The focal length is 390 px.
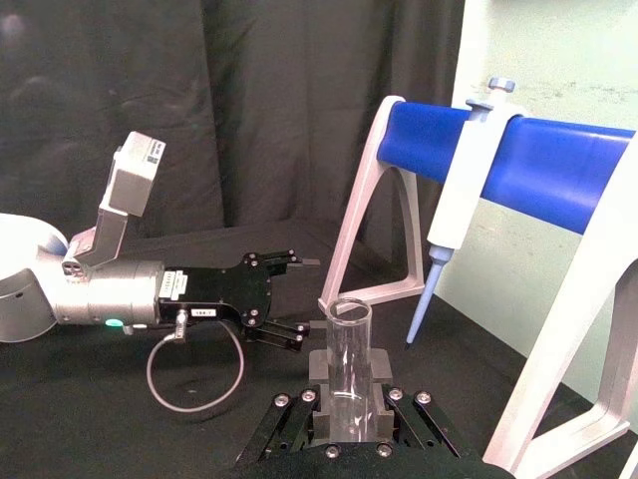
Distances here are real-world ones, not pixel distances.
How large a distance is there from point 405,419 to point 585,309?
0.180 meters

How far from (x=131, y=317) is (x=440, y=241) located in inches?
10.48

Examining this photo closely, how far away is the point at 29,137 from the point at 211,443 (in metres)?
0.556

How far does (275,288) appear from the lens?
578mm

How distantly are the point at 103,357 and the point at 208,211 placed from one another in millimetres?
381

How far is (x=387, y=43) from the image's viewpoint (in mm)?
755

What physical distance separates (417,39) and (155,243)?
2.050ft

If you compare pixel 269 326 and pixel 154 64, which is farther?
pixel 154 64

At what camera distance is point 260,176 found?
78.9 cm

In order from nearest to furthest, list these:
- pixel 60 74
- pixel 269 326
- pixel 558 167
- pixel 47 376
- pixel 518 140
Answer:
pixel 558 167 < pixel 518 140 < pixel 269 326 < pixel 47 376 < pixel 60 74

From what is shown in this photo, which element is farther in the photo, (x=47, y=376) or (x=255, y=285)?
(x=47, y=376)

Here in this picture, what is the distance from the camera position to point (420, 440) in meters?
0.123

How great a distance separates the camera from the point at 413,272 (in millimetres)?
576

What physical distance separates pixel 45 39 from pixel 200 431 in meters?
0.584

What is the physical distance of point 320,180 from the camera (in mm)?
833

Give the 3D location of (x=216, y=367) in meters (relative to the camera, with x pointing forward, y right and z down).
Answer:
(0.420, -0.109, 0.137)

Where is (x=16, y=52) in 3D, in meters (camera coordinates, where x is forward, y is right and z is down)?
(0.557, -0.431, -0.269)

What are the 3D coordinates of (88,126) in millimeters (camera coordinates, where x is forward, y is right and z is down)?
(625, -369, -183)

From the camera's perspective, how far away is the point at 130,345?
0.450 metres

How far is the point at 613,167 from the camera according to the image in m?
0.242

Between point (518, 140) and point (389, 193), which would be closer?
point (518, 140)

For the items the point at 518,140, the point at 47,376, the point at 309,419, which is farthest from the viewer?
the point at 47,376

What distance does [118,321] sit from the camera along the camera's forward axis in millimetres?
328
